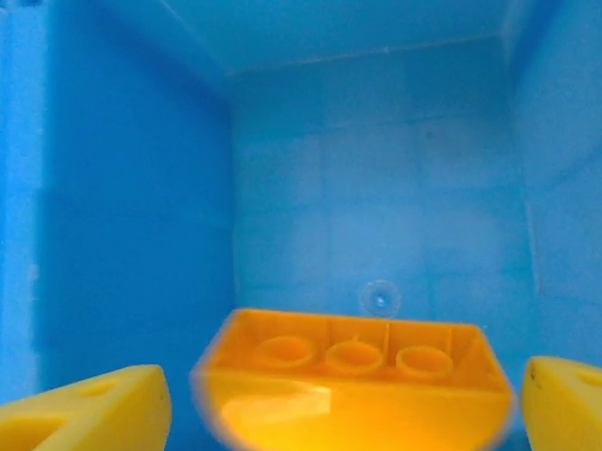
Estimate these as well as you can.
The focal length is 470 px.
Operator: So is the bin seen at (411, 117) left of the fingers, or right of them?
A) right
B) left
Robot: A
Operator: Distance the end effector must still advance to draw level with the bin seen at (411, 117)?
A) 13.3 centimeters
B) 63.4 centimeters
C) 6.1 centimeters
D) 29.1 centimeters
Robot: A
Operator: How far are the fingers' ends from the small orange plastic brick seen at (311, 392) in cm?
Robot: 0.8 centimeters
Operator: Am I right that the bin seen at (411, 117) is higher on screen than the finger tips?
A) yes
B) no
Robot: A
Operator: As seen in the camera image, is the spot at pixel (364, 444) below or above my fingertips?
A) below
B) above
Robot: A
